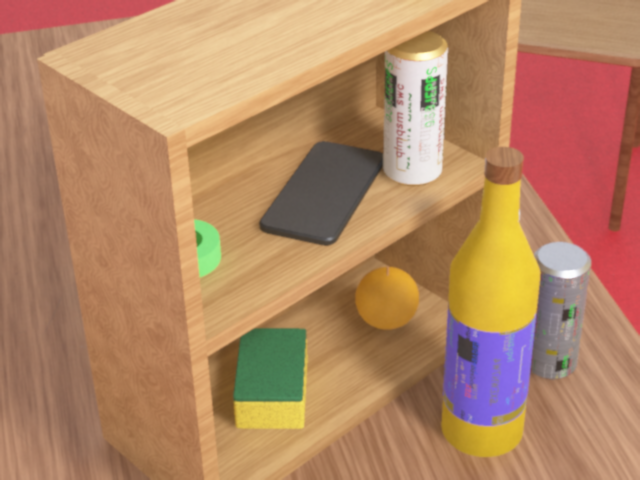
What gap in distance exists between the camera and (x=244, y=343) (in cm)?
118.0

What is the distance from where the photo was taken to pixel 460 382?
1092 mm

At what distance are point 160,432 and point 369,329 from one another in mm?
282

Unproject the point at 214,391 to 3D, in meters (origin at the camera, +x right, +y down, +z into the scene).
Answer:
(-0.101, 0.145, 1.186)

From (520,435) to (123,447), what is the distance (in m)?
0.364

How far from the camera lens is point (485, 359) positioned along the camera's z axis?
106.2 cm

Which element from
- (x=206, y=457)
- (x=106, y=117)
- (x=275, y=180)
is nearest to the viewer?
(x=106, y=117)

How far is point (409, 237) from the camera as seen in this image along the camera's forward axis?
1.288 metres

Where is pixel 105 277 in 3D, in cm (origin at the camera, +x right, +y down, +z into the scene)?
(-17.3, 3.0, 100.2)

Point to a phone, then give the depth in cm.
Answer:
[322,193], 109.9 cm

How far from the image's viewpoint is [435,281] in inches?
50.70

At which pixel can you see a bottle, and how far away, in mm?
(491, 320), 1036 mm

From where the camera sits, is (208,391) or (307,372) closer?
(208,391)

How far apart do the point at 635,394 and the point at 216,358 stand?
1.339 ft

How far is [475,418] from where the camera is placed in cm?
110.6

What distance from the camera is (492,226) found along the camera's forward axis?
1007mm

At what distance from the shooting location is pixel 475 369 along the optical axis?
1.072 m

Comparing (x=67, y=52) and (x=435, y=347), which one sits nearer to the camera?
(x=67, y=52)

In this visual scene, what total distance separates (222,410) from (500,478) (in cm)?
26.4
